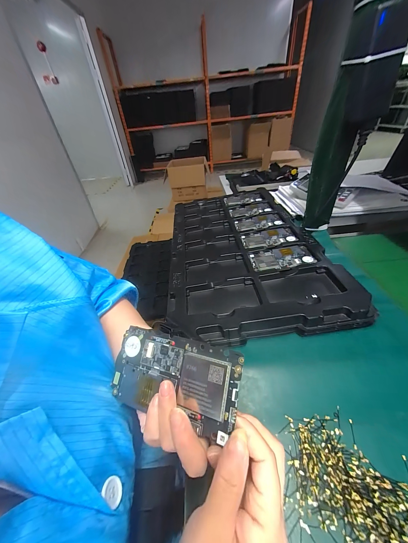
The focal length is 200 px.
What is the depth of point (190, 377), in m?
0.18
